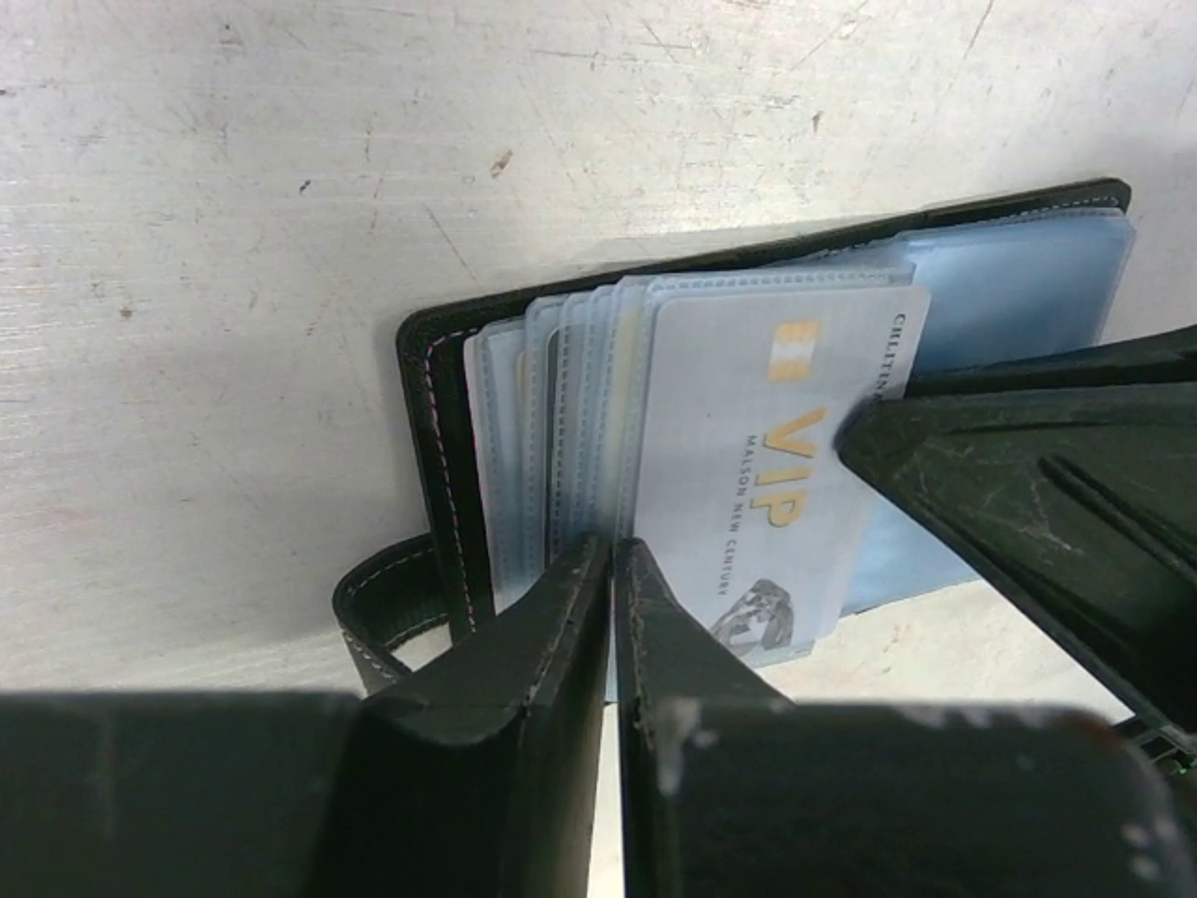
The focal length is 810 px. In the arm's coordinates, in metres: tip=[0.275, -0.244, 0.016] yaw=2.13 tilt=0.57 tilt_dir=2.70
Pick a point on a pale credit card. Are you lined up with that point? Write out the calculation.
Pale credit card: at (771, 360)
Going straight down, the gripper lands at: (585, 519)
Gap right in the picture ~ 0.030 m
Gap up in the picture ~ 0.033 m
Picture right, in the arm's axes = (cos(yaw), sin(yaw)) = (cos(2.13), sin(2.13)) = (-0.531, 0.848)
Picture up, in the arm's axes = (-sin(yaw), cos(yaw)) = (-0.848, -0.531)
Move = gap right * picture right + gap up * picture up = 0.030 * (-0.531, 0.848) + 0.033 * (-0.848, -0.531) = (-0.044, 0.008) m
New position = tip + move = (0.275, -0.244) + (-0.044, 0.008) = (0.231, -0.236) m
Distance to move = sqrt((-0.044)**2 + 0.008**2) = 0.045 m
Lined up (within 0.02 m)? 0.045 >= 0.02, so no
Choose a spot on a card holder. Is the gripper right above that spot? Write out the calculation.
Card holder: at (418, 588)
Going straight down, the gripper lands at: (585, 519)
Gap right in the picture ~ -0.034 m
Gap up in the picture ~ -0.001 m
Picture right, in the arm's axes = (cos(yaw), sin(yaw)) = (cos(2.13), sin(2.13)) = (-0.531, 0.848)
Picture up, in the arm's axes = (-sin(yaw), cos(yaw)) = (-0.848, -0.531)
Move = gap right * picture right + gap up * picture up = -0.034 * (-0.531, 0.848) + (-0.001) * (-0.848, -0.531) = (0.019, -0.028) m
New position = tip + move = (0.275, -0.244) + (0.019, -0.028) = (0.294, -0.272) m
Distance to move = sqrt(0.019**2 + (-0.028)**2) = 0.034 m
Lined up (within 0.02 m)? 0.034 >= 0.02, so no
